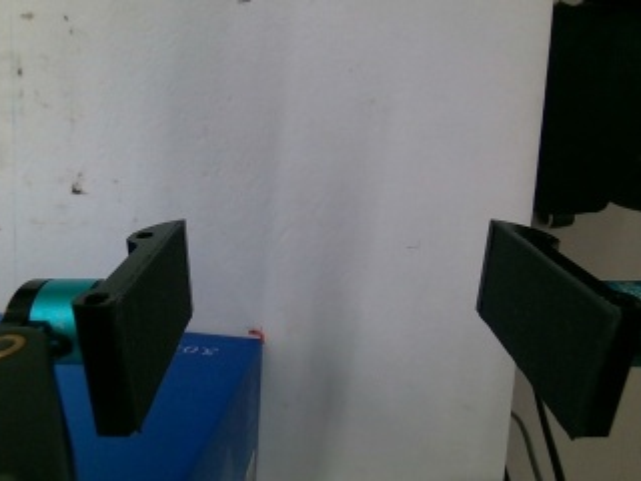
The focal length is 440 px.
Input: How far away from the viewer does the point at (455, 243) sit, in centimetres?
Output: 24.1 cm.
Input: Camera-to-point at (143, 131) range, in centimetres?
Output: 24.2 cm.
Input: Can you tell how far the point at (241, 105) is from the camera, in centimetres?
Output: 23.8 cm.
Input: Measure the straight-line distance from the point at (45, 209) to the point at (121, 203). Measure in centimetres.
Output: 4.8 cm.
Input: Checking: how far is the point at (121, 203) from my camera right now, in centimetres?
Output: 24.7 cm.
